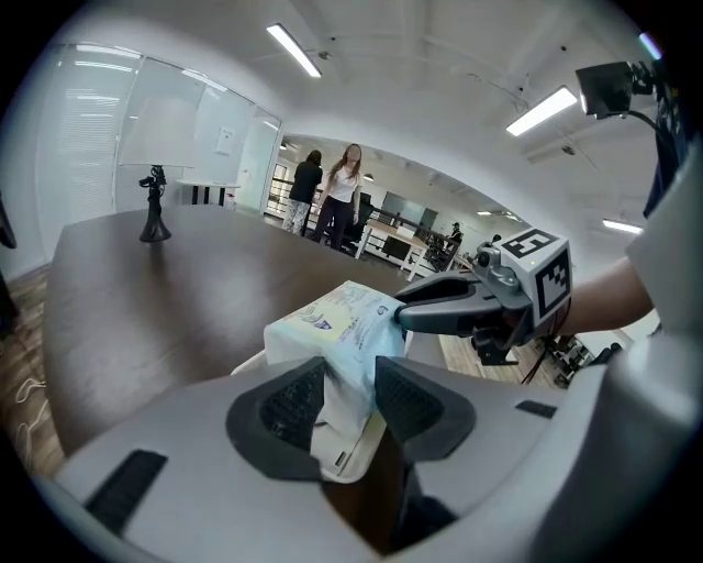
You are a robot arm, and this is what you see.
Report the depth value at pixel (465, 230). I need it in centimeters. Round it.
450
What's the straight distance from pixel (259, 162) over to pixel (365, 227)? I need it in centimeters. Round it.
299
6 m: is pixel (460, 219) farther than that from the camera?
No
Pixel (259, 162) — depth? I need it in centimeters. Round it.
302
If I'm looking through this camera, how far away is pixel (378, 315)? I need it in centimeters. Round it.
15
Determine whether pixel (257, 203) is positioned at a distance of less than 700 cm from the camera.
Yes
